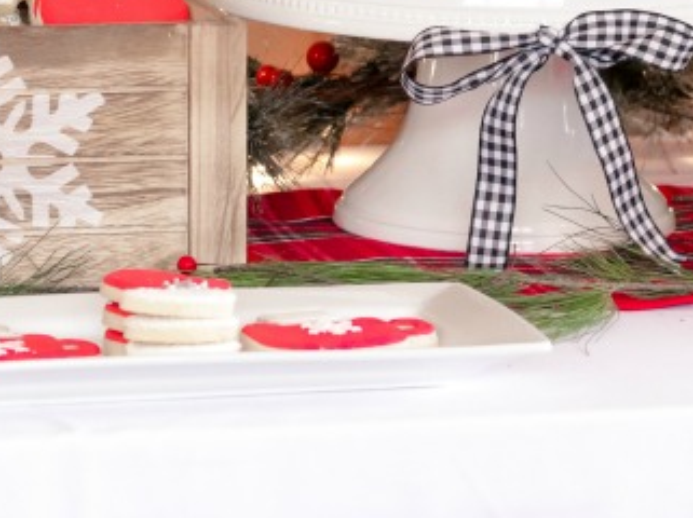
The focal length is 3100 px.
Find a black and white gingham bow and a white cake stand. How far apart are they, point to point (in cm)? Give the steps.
Black and white gingham bow: pixel (592, 96), depth: about 146.9 cm
White cake stand: pixel (549, 102), depth: about 153.2 cm
Difference in the image plane: about 1.3 cm
Depth difference = 153.2 - 146.9 = 6.3 cm
Total distance = sqrt(difference in the image plane^2 + depth difference^2) = sqrt(1.3^2 + 6.3^2) = 6.4 cm
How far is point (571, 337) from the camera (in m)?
1.375
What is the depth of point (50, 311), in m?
1.368
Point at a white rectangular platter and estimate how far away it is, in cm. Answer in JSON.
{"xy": [109, 378], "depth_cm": 127.8}
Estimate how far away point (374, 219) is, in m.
1.548
